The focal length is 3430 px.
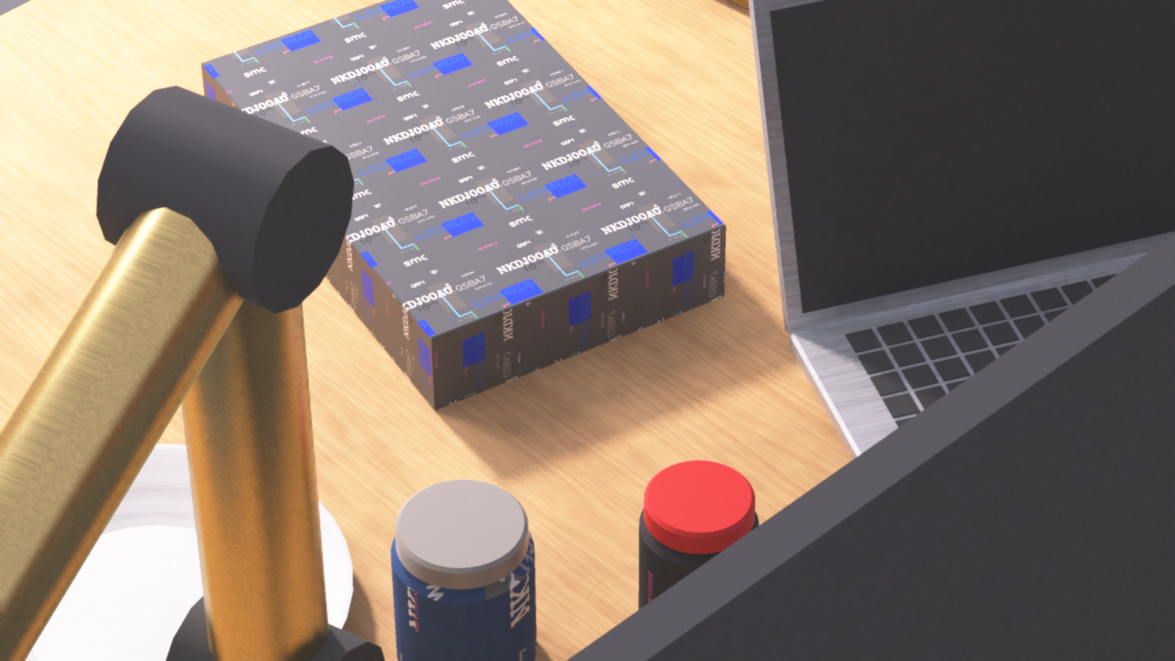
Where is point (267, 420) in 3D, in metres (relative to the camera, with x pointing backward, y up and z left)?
(-1.470, -0.039, 0.137)

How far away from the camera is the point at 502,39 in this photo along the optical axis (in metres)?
2.088

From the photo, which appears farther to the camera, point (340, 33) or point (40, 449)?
point (340, 33)

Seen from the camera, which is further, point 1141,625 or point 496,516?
point 496,516

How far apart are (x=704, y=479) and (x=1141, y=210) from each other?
0.401 metres

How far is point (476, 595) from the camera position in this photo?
1.702 metres

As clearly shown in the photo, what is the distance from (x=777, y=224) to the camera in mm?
1928

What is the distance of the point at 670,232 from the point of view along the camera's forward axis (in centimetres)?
195.0

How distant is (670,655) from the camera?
124.6 centimetres

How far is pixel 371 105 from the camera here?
204.0cm

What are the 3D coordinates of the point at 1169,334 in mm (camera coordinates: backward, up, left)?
(-1409, -2, -239)

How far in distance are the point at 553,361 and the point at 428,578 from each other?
0.275 m

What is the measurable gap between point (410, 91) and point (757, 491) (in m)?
0.353

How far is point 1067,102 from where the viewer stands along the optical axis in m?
1.956

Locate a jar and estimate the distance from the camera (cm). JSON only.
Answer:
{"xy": [463, 575], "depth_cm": 169.3}

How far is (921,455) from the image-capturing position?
1.315 m

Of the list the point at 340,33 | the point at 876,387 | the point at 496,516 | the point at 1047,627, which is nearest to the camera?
the point at 1047,627

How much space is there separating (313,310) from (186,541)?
200 mm
